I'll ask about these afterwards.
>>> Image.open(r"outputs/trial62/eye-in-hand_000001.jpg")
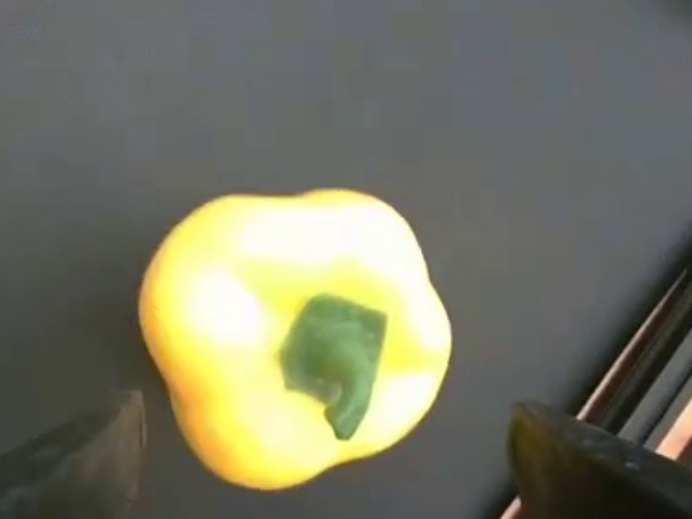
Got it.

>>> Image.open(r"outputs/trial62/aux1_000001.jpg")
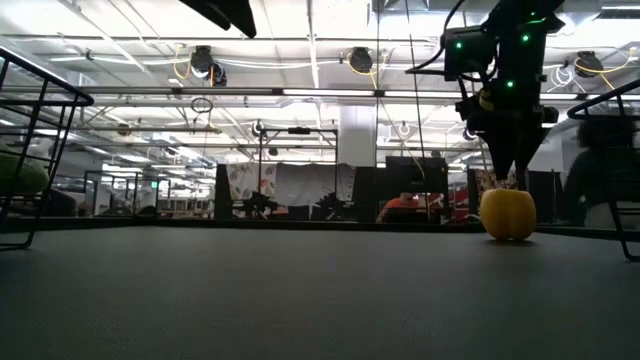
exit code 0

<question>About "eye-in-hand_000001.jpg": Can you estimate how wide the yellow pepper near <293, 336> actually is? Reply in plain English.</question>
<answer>67 millimeters or so.</answer>
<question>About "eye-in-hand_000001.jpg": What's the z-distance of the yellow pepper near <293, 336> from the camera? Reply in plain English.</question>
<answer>It's roughly 134 millimeters from the lens.</answer>
